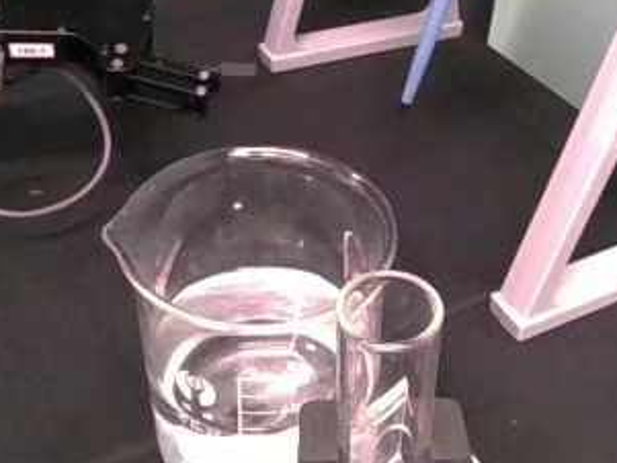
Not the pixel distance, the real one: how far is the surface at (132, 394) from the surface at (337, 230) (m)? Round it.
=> around 0.13 m
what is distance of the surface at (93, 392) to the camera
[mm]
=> around 364 mm
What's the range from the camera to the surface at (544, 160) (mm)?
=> around 512 mm
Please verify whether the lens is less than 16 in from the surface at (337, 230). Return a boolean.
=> true
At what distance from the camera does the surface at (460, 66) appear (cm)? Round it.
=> around 59 cm
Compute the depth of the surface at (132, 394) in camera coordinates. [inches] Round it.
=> around 14 in
